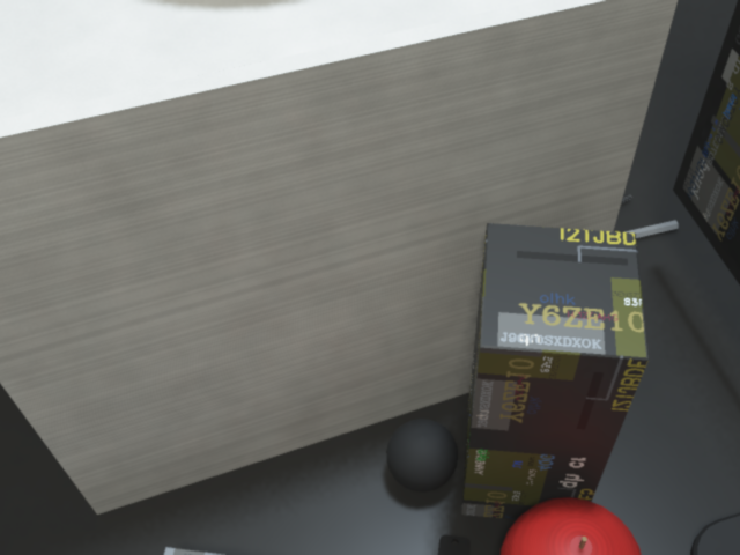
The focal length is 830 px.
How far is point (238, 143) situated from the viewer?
32.8 centimetres

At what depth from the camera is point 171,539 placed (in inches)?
19.35

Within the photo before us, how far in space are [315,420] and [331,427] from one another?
0.017 metres

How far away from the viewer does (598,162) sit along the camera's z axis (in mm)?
409

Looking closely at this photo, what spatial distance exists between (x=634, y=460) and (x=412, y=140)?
0.272 m

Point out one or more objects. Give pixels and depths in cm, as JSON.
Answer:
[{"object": "box", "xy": [550, 364], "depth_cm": 35.7}]

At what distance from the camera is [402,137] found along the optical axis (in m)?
0.353

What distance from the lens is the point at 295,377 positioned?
0.463m

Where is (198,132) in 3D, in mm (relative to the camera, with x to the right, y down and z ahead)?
(-65, -55, 318)

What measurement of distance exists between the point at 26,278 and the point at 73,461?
0.148m

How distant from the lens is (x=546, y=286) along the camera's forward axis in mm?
371

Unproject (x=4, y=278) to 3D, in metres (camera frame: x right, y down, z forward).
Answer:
(-0.147, 0.000, 0.341)

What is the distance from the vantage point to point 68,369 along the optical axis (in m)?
0.396

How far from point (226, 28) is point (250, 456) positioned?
0.276 meters

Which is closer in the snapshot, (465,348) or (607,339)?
(607,339)

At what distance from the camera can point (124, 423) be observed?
1.453ft

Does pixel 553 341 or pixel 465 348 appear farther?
pixel 465 348
